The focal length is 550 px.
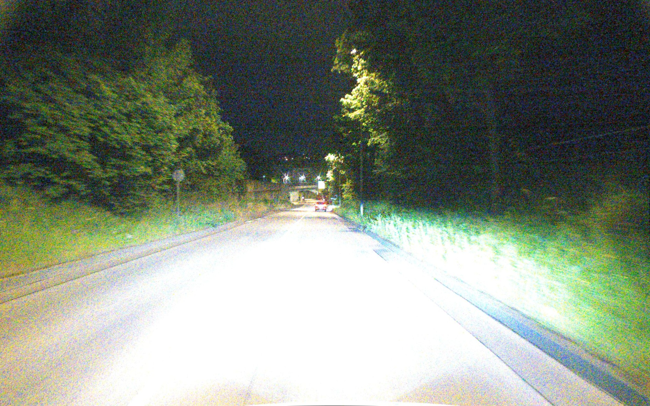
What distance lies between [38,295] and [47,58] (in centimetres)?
986

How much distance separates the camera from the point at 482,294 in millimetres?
8135

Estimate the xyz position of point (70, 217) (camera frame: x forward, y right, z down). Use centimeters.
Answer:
(1552, -739, 48)

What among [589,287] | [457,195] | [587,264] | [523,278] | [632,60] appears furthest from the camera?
[457,195]

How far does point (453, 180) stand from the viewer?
73.7ft

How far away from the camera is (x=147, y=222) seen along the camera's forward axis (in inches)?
771

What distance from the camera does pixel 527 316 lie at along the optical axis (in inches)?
258

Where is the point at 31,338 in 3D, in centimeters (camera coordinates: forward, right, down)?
(604, -330, 146)

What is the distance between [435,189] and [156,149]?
1091 centimetres

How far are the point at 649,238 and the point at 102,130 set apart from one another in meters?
14.0

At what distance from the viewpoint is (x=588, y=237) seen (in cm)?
922

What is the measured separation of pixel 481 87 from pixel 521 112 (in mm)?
15216

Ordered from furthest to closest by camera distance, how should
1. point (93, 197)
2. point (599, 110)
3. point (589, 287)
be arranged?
point (599, 110) > point (93, 197) > point (589, 287)

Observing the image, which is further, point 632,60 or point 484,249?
point 632,60

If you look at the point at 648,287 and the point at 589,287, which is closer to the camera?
the point at 648,287

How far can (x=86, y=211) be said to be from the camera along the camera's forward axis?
1800 centimetres

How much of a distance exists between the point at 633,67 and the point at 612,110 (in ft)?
11.6

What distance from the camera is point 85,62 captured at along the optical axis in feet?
58.4

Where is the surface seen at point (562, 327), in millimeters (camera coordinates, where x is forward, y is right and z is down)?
(5779, 2451, 1286)

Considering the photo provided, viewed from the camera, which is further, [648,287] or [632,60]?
[632,60]

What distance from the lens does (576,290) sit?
704 cm

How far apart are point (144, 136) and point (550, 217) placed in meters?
13.8

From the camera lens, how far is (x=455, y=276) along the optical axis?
32.5ft
